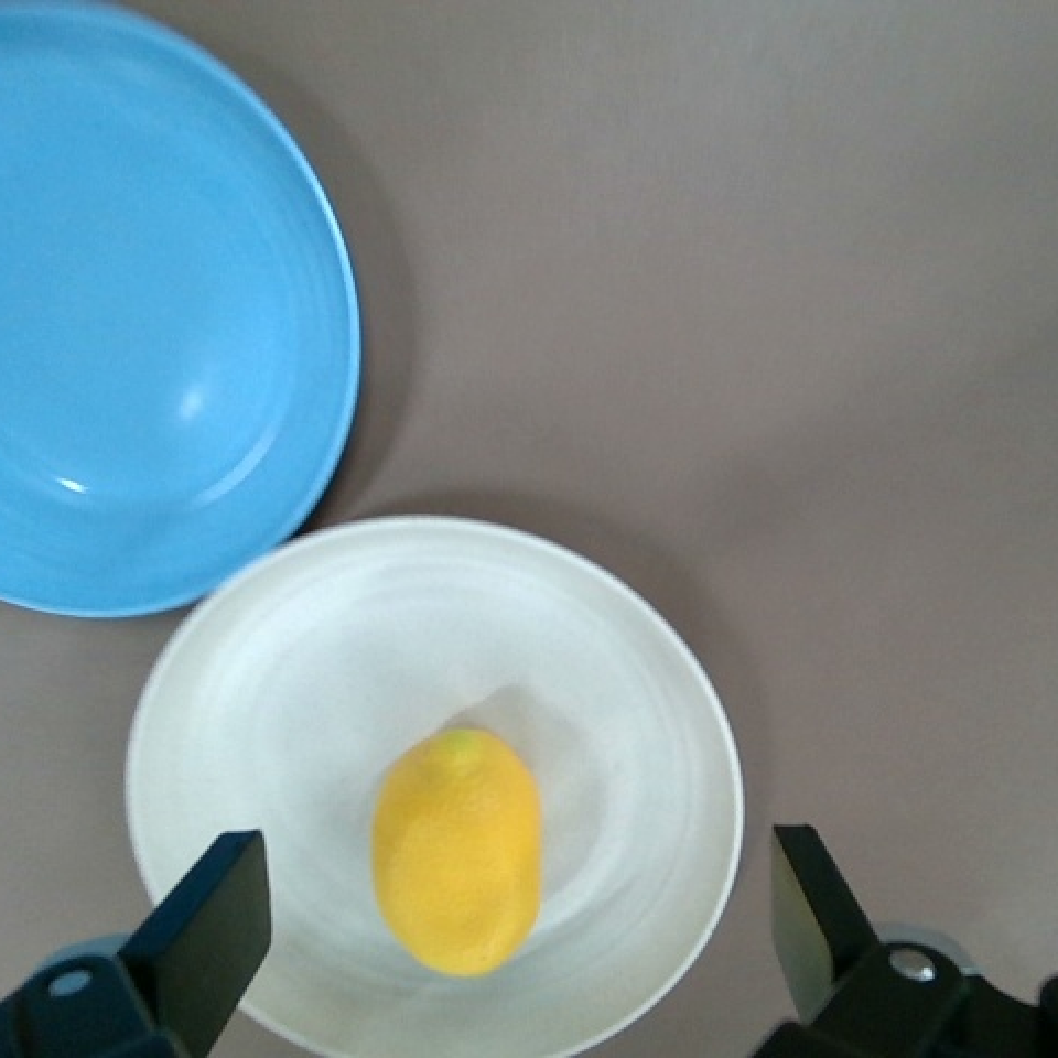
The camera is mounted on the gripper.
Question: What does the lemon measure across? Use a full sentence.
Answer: The physical width of the lemon comes out to 55 mm.

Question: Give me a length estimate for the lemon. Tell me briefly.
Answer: Physically, the lemon is about 79 mm in length.

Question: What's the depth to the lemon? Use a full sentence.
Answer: The distance from the camera to the lemon is 274 mm.

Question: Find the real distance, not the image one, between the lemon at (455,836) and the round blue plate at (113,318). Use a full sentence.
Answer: The actual distance between the lemon at (455,836) and the round blue plate at (113,318) is close to 214 mm.

